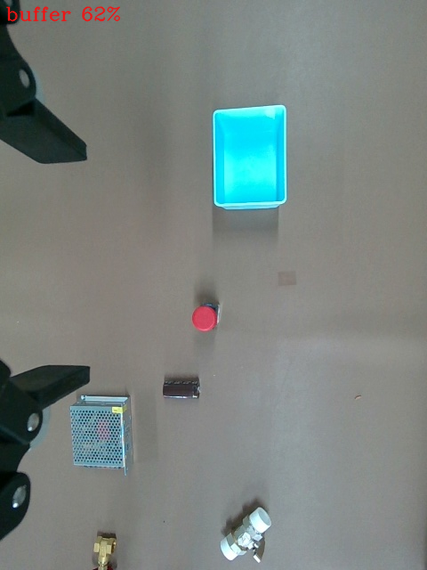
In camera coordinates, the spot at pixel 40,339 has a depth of six hundred fifty-five millimetres.
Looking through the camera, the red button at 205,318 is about five hundred thirty millimetres away.
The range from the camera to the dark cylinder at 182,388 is five hundred ninety-four millimetres.
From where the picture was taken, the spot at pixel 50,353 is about six hundred fifty-three millimetres away.
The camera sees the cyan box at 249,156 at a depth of five hundred eighty-five millimetres.
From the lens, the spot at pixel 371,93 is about five hundred fifty-three millimetres away.
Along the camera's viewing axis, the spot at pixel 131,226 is six hundred twenty millimetres out.
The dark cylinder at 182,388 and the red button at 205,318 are one hundred forty-eight millimetres apart.
